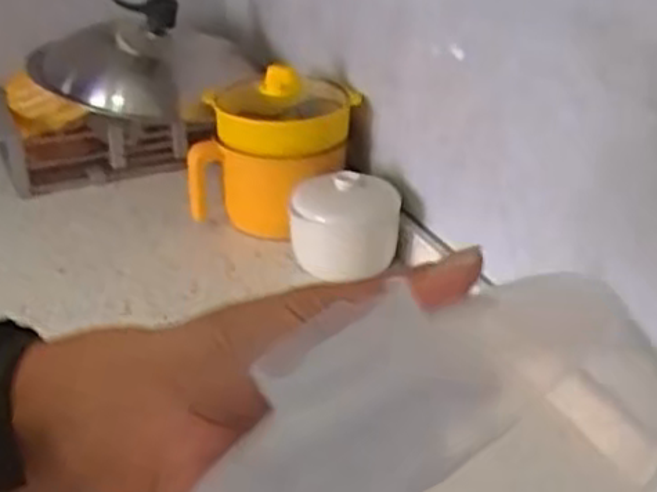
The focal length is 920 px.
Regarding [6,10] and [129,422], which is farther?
[6,10]

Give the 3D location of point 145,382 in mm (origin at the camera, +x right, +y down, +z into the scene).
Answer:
(-64, 48, 326)

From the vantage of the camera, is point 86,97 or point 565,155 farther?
point 86,97

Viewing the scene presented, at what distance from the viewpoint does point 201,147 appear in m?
1.091

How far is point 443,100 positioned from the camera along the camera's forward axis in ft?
3.550

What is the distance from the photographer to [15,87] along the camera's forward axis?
1205 mm

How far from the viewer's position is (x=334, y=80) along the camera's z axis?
1135 millimetres

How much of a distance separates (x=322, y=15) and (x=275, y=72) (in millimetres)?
111

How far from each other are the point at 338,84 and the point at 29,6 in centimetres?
46.8

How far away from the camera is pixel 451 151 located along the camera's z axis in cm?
112.5

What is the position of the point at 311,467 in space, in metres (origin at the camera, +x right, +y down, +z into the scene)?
(-0.005, 0.065, 0.271)

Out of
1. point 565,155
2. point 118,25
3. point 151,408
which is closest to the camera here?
point 151,408

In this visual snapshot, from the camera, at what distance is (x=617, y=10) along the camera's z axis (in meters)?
0.762

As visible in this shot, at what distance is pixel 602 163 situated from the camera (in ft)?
3.098

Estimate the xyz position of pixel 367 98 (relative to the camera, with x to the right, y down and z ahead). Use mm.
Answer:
(46, -174, 1092)

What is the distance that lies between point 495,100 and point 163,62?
0.418 metres

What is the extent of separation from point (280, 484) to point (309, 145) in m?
0.816

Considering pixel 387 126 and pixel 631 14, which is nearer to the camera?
pixel 631 14

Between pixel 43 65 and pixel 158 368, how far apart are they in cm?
95.4

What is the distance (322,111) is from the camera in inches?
43.29

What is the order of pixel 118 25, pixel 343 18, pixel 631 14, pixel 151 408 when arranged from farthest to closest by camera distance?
1. pixel 118 25
2. pixel 343 18
3. pixel 631 14
4. pixel 151 408

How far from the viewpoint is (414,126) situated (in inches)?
44.98

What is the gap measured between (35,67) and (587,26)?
2.342 feet
